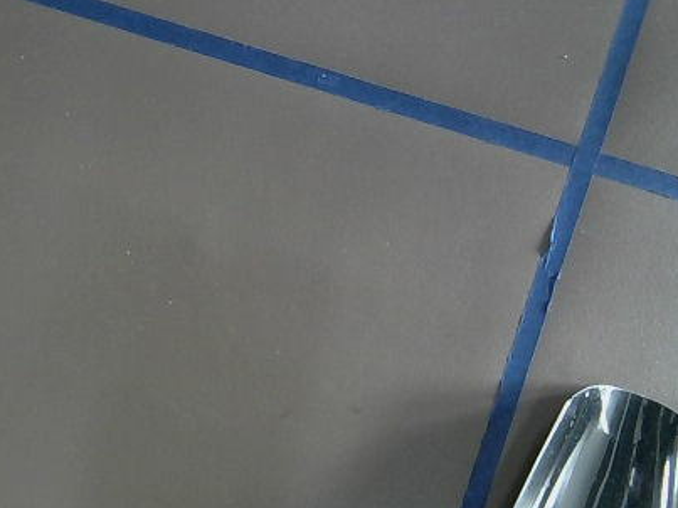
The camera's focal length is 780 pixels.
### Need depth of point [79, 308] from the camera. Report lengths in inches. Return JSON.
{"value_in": 13.7}

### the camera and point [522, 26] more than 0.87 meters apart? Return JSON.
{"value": false}

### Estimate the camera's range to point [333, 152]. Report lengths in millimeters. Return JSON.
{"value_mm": 354}

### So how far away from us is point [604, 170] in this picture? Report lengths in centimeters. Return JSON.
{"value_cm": 35.3}

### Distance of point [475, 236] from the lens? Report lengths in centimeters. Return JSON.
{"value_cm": 35.1}

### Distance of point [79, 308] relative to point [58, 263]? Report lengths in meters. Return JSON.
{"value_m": 0.023}

